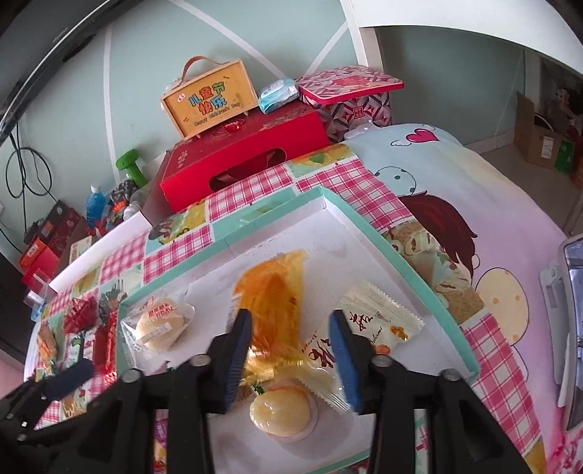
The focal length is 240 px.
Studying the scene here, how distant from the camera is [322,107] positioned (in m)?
0.45

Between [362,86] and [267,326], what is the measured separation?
46.3 centimetres

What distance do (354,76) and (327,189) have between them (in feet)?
1.24

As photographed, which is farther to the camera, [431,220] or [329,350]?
[431,220]

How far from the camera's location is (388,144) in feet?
1.05

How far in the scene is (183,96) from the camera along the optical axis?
1.429 ft

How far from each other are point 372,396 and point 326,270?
0.16 meters

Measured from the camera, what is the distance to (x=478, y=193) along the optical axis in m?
0.21

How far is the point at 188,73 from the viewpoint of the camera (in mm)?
465

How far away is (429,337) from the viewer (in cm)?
14.2

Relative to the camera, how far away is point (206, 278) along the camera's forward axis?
0.26 meters

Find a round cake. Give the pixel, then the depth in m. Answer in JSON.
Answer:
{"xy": [280, 408], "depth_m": 0.117}

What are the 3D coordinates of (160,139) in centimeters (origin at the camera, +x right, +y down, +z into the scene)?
(-36.7, -28.3, 56.7)

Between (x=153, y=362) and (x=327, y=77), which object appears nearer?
(x=153, y=362)

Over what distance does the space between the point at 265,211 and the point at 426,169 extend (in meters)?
0.21

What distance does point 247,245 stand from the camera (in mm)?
265

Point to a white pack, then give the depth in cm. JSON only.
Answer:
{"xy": [378, 326], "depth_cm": 14.8}

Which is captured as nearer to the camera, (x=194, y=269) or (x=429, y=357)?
(x=429, y=357)

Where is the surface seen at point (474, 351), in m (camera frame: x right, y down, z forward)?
(0.135, 0.080, 0.122)
